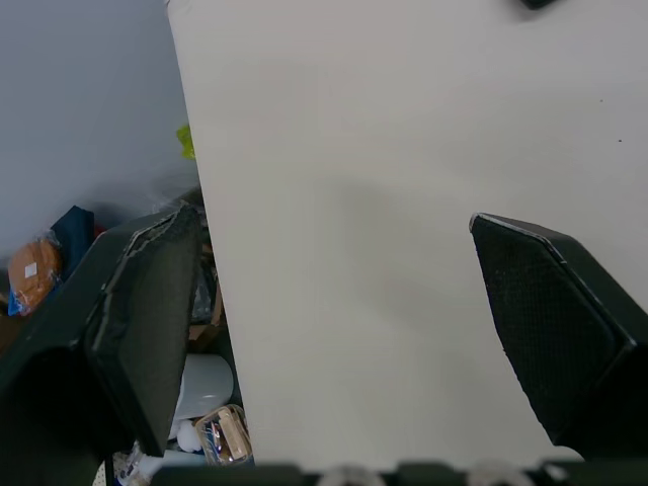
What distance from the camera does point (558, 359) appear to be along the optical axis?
0.221ft

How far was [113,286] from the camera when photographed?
0.06 meters

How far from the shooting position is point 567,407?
0.215 ft

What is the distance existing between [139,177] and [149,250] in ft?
2.98

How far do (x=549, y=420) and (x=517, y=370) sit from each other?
1.2cm

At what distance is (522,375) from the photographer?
7.8 centimetres

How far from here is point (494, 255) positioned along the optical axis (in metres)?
0.09

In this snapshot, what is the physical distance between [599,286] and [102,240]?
0.272 feet

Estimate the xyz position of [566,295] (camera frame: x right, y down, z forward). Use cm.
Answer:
(4.0, 0.9, 6.5)

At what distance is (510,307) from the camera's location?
8.3 cm

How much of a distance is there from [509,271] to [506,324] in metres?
0.01

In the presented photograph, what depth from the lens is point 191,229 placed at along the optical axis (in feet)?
0.30

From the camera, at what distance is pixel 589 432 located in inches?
2.46

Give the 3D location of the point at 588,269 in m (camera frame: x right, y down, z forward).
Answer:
(0.044, 0.005, 0.066)

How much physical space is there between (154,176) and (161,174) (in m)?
0.02

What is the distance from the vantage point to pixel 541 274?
72mm

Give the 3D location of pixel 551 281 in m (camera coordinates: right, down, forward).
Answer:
(0.039, 0.007, 0.069)
